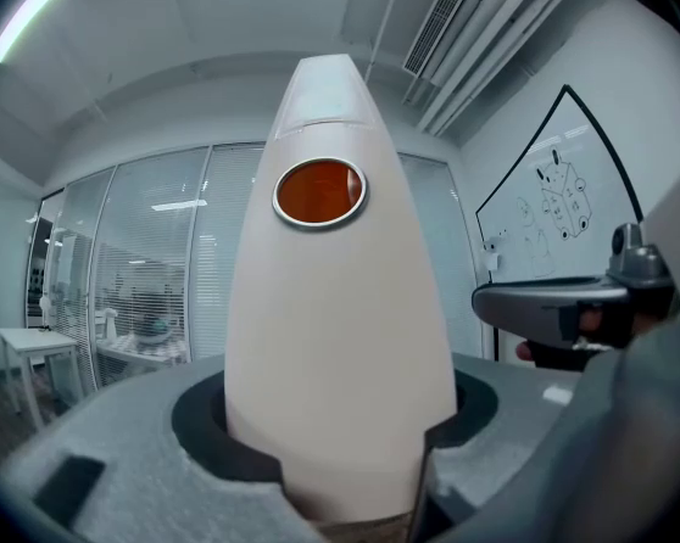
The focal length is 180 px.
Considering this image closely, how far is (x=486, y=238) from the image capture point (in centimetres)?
115.0

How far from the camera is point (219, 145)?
111.3 cm

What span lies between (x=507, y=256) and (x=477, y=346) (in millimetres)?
795

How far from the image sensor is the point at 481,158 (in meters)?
1.317

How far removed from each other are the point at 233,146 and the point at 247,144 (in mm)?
123

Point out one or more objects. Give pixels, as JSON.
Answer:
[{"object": "box", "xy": [341, 352]}, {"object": "orange round sticker", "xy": [319, 191]}]

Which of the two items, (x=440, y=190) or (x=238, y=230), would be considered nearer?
(x=238, y=230)

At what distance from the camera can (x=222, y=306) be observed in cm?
99.9

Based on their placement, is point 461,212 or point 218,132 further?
point 461,212

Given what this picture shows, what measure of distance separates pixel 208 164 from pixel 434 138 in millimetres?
2149

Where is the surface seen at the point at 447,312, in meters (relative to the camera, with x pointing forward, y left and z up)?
(1.269, -0.812, -0.320)

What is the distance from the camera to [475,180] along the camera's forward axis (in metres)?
1.419

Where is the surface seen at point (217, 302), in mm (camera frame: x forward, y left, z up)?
(996, 737, -197)

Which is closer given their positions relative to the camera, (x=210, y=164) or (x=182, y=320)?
(x=182, y=320)

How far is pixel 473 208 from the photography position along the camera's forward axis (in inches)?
57.61

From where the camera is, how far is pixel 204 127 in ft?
3.609

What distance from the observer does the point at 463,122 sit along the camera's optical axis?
1.435 m

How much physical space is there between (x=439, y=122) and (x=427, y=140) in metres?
0.244
